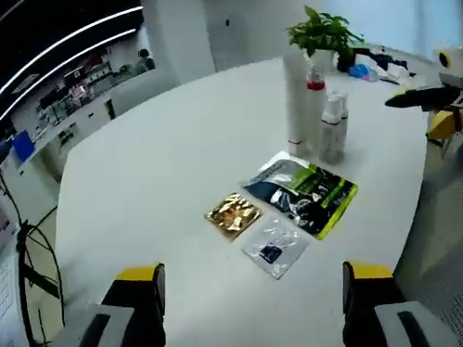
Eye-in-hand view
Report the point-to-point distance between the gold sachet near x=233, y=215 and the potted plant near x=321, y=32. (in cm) 102
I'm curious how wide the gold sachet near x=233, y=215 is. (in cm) 6
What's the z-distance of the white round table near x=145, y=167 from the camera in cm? 41
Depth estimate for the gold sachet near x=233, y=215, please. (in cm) 28
